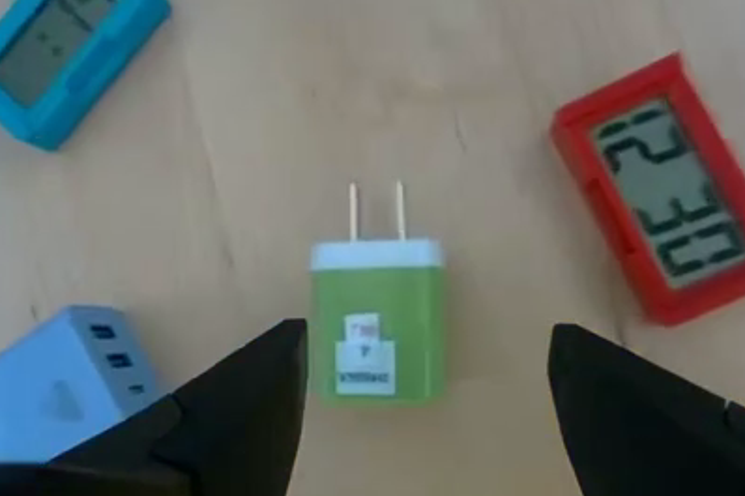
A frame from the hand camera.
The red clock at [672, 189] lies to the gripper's right.
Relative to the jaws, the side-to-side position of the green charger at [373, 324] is 10 millimeters left.
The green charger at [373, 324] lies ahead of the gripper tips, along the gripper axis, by 28 millimeters.
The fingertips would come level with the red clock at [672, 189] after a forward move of 53 millimeters.
